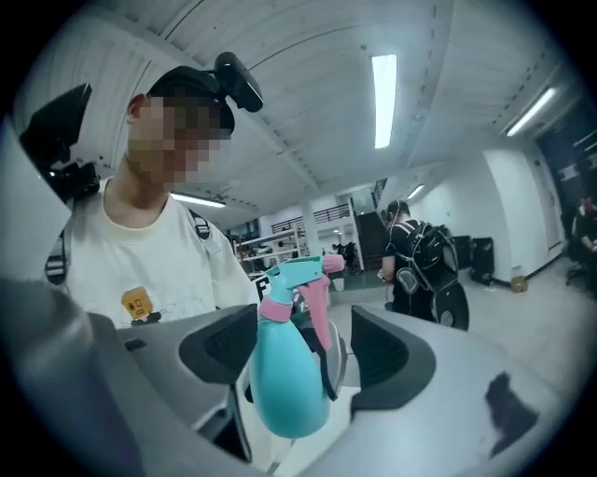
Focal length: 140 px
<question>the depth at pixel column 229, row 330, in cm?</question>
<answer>5.8 centimeters</answer>
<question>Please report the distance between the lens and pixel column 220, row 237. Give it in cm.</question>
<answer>31.8 centimeters</answer>
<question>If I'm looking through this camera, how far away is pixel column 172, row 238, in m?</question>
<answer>0.203 meters</answer>
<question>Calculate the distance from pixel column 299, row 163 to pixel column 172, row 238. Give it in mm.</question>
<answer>2477 millimeters</answer>
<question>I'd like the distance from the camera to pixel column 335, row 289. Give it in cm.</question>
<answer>318.0 centimeters</answer>
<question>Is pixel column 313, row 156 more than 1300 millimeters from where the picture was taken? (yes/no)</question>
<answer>Yes</answer>
